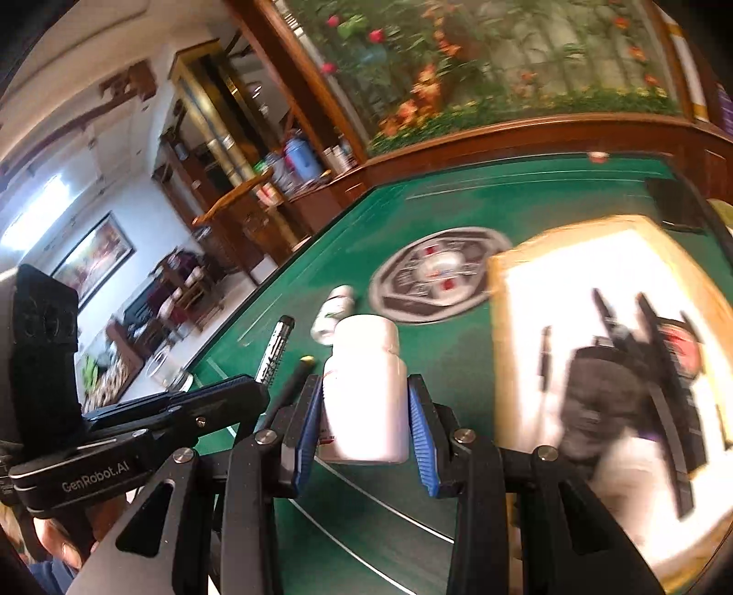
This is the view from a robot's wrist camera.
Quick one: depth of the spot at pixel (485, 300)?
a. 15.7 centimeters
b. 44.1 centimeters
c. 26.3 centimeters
c. 26.3 centimeters

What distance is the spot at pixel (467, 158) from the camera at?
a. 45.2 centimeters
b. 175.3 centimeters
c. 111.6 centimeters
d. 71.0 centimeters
c. 111.6 centimeters

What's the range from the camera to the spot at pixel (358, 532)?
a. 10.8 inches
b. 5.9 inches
b. 5.9 inches

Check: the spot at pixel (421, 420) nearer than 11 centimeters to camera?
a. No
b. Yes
b. Yes

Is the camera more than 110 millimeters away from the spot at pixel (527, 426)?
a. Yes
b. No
a. Yes

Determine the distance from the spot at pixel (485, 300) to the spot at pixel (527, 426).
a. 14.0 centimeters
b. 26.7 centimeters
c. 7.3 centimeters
a. 14.0 centimeters

